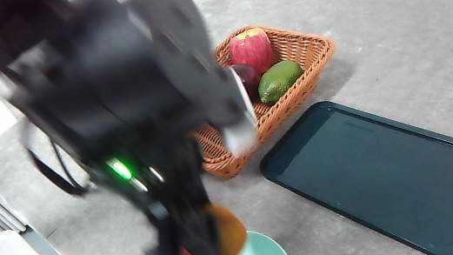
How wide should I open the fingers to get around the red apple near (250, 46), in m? The red apple near (250, 46): about 0.067 m.
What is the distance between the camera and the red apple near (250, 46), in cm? Estimated at 61.5 cm.
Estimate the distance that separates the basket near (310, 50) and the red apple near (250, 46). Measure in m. Roughly 0.094 m.
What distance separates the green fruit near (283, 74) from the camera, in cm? Depth: 57.1 cm.
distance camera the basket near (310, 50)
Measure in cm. Estimated at 61.3 cm.
